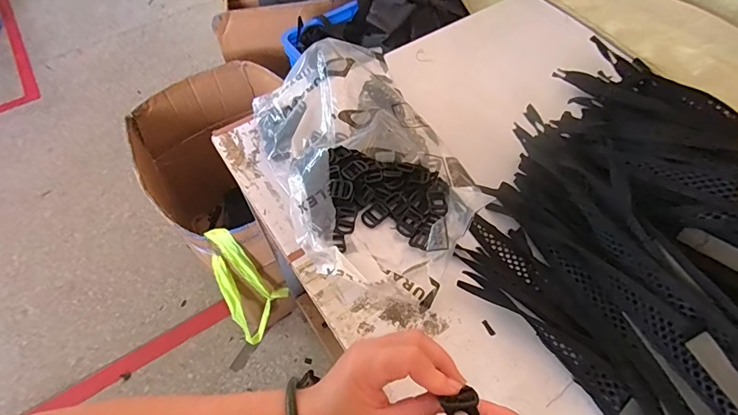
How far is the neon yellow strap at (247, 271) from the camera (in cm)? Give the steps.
Endpoints: (211, 230), (257, 344)
Real size ≈ 28.9 cm
Size in the image = √((257 - 211)² + (344 - 230)²) = 123 px
Focal length ≈ 430 px
Depth = focal length · real size / size in the image = 430 · 28.9 / 123 = 101.0 cm
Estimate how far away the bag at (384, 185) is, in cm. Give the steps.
Endpoints: (284, 79), (436, 289)
Real size ≈ 34.3 cm
Size in the image = √((436 - 284)² + (289 - 79)²) = 259 px
Depth = focal length · real size / size in the image = 430 · 34.3 / 259 = 56.9 cm
